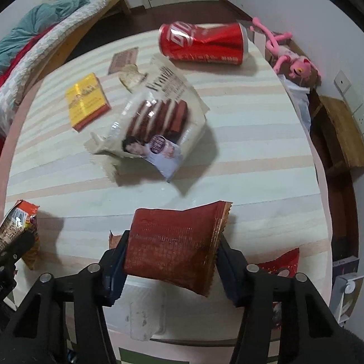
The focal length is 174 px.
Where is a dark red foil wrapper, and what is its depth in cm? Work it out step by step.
Location: (177, 243)
Opposite edges: (130, 227), (216, 249)
Span in pixels = √((216 - 130)² + (249 - 227)²) = 89 px
Actual span ≈ 5.2 cm
Depth = focal length · actual span / span in pixels = 174 · 5.2 / 89 = 10.2 cm
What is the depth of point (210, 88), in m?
0.18
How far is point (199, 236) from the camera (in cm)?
9.3
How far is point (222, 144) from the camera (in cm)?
16.6
